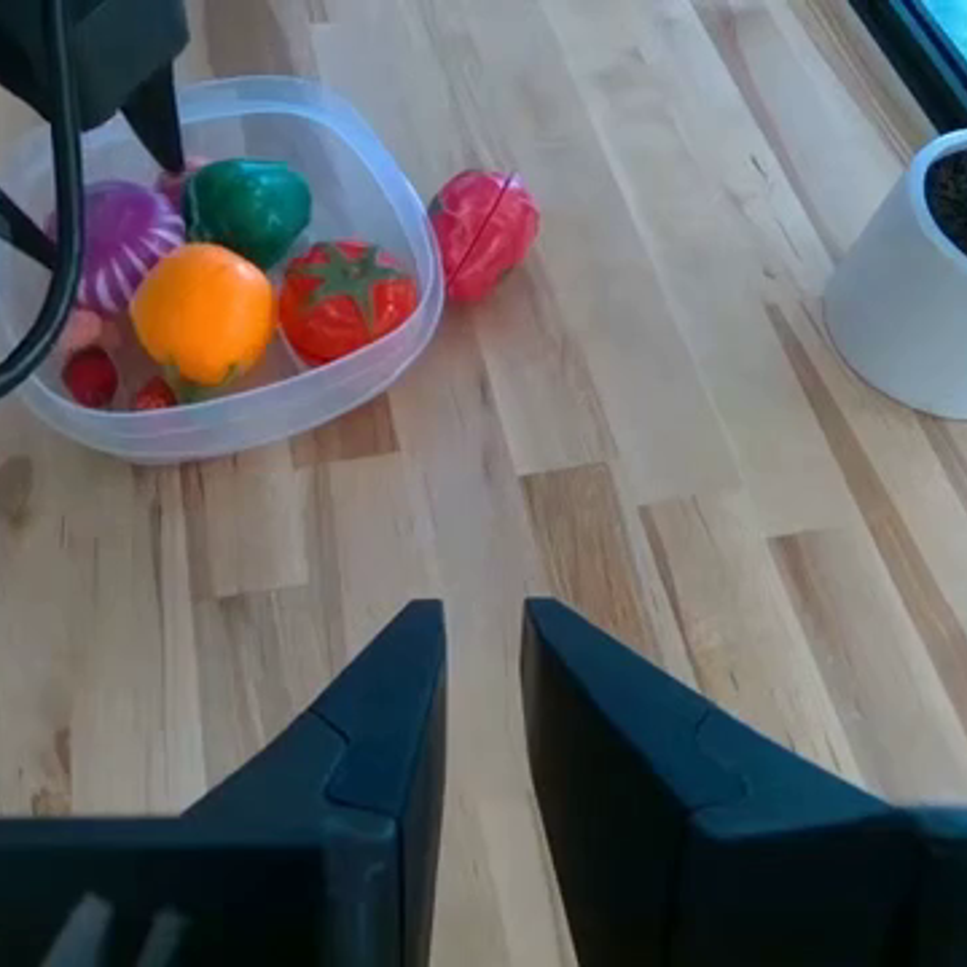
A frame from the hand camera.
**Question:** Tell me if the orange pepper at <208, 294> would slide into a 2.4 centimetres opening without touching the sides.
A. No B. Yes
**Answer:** A. No

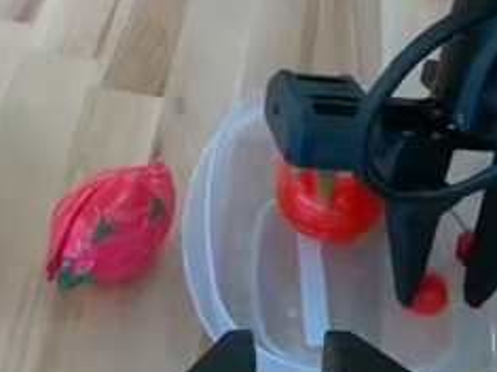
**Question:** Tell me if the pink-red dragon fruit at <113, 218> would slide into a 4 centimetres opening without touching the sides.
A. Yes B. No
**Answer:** B. No

